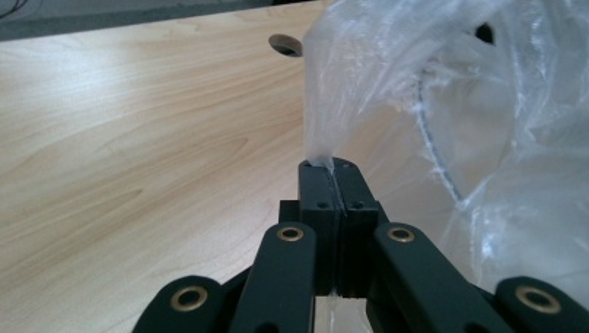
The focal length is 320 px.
Operator: How do the spot at (83,83) and the spot at (110,257) compare, which is closer to the camera?
a) the spot at (83,83)
b) the spot at (110,257)
Robot: b
Operator: What's the distance to the spot at (88,269) from the camera position?
a) 18 cm
b) 9 cm
c) 37 cm
d) 4 cm
Robot: a
Operator: What depth would a depth sensor at the camera report for the spot at (236,259)?
a) 5 cm
b) 21 cm
c) 46 cm
d) 10 cm
Robot: b
